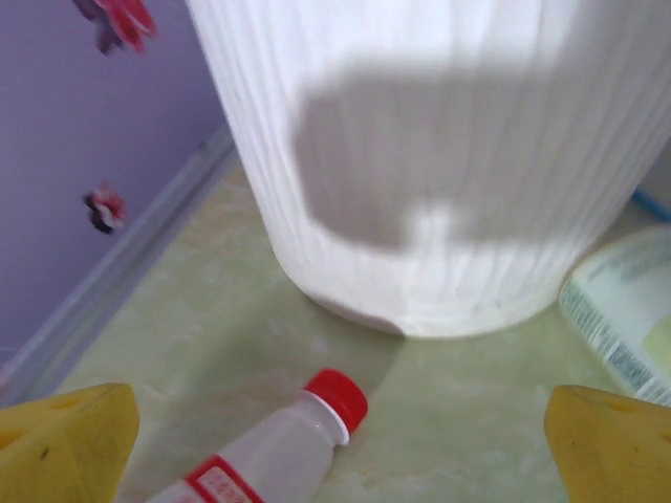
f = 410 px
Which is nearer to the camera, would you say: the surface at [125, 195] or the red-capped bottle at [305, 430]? The red-capped bottle at [305, 430]
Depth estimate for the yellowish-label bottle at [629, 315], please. 0.173 m
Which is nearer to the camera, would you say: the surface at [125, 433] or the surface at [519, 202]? The surface at [125, 433]
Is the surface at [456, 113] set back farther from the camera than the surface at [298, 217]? No
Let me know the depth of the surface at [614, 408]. 0.077 m
